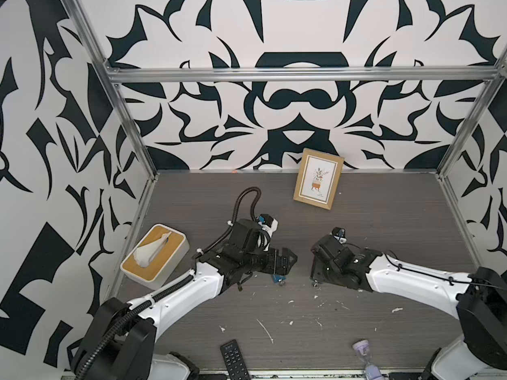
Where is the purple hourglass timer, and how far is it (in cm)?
(374, 378), 74.7 cm
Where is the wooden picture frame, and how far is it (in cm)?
(318, 177), 109.7 cm
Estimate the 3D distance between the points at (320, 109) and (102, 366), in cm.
93.8
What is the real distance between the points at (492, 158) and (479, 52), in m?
0.335
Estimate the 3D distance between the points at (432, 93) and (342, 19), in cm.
41.2
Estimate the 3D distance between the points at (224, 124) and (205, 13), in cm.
37.2
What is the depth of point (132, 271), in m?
0.896
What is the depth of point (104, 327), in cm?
43.9
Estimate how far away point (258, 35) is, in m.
0.882
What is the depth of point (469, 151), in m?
1.137
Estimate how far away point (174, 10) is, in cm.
83.0
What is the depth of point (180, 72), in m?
0.953
